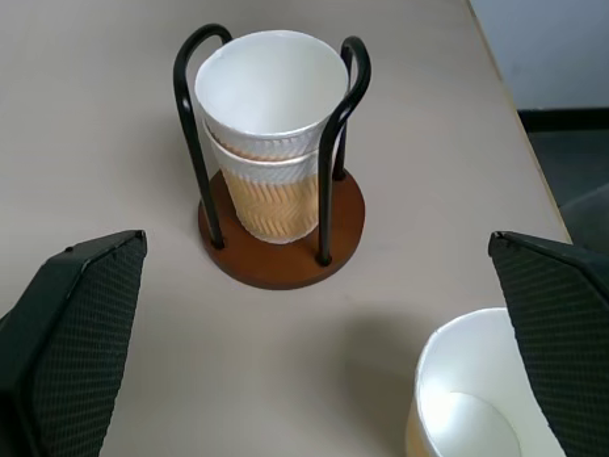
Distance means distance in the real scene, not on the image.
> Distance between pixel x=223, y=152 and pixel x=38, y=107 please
Looks like 23.4 cm.
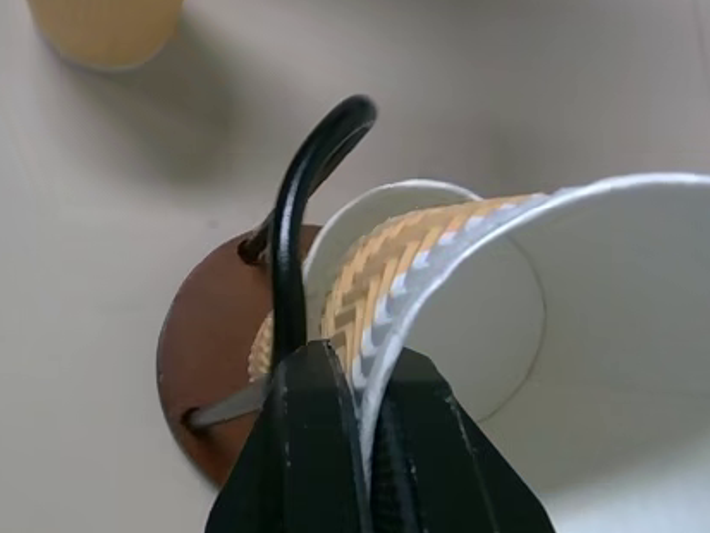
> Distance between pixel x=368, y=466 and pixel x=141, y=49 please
Looks like 22.2 cm.
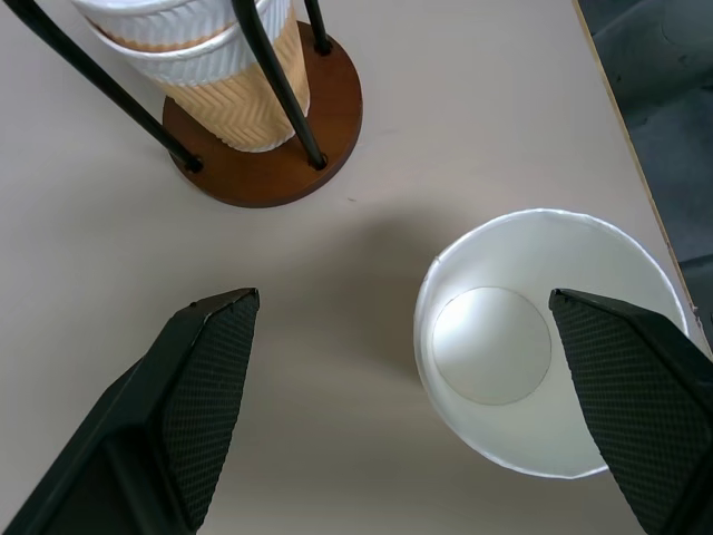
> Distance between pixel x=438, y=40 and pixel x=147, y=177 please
Looks like 18.2 cm.
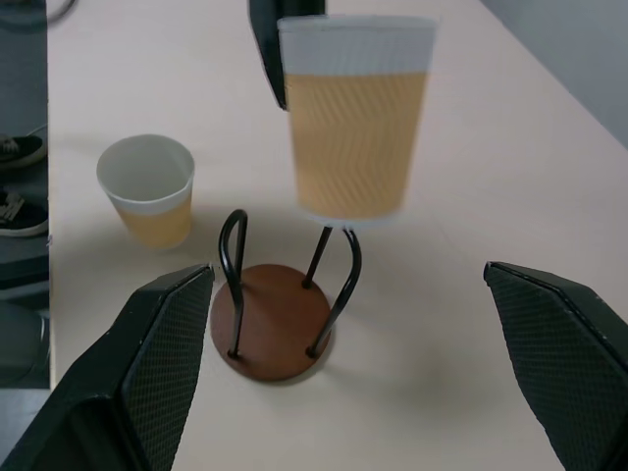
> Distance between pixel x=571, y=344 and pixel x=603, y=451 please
Looks like 1.7 cm.
